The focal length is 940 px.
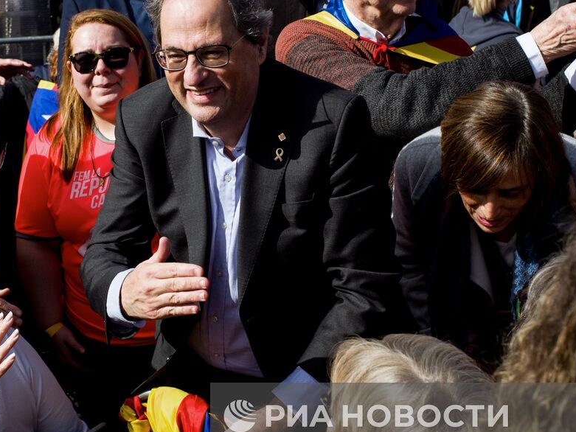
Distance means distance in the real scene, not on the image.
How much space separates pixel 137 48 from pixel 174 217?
119cm

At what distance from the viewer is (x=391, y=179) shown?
2825 millimetres

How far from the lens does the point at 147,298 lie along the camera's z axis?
2.20 meters

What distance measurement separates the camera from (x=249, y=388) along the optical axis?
2415mm

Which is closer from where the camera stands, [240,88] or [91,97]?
[240,88]

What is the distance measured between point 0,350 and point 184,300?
1.42 feet

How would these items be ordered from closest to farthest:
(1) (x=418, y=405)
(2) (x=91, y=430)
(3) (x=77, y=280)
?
(1) (x=418, y=405)
(2) (x=91, y=430)
(3) (x=77, y=280)

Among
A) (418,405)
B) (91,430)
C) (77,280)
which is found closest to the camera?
(418,405)

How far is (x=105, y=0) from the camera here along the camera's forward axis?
4.57m

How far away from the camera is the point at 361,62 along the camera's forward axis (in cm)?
276

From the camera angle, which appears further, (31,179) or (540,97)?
(31,179)

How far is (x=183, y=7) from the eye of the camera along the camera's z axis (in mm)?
2261

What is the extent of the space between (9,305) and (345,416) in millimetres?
1135

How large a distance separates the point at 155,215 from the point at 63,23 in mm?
2230

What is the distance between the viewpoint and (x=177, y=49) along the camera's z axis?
88.9 inches

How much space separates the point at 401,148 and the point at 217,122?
2.50ft

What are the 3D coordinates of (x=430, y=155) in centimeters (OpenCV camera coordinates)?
(38, -16, 260)

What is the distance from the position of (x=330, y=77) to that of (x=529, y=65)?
57 cm

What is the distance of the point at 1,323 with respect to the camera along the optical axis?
2127mm

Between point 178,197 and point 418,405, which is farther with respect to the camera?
point 178,197

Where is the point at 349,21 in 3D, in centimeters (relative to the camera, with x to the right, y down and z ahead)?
(19, -61, 296)

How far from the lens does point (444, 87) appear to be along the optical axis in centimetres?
256

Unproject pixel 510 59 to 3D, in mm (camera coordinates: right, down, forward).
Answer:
(581, -411, 2520)
